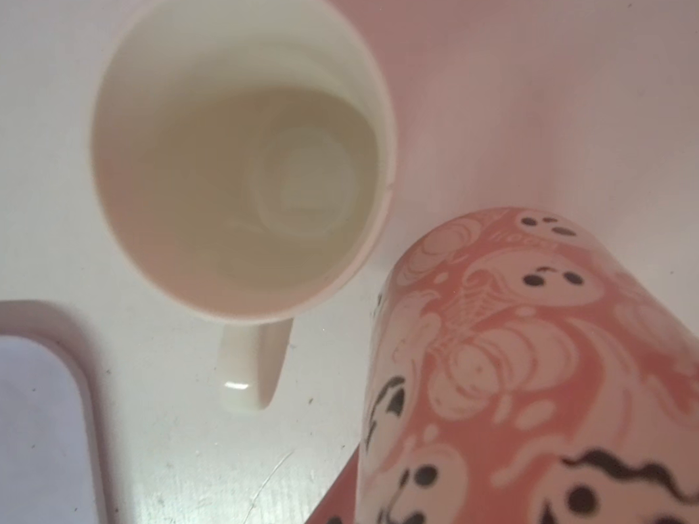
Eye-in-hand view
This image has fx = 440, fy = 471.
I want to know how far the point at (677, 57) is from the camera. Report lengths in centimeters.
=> 19.7 cm
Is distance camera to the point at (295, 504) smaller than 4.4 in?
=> no
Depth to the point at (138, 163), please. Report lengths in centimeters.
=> 12.9 cm
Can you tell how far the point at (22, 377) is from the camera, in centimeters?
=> 23.1 cm
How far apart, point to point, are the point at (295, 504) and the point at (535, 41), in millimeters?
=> 243 mm
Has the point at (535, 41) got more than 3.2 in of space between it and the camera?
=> yes
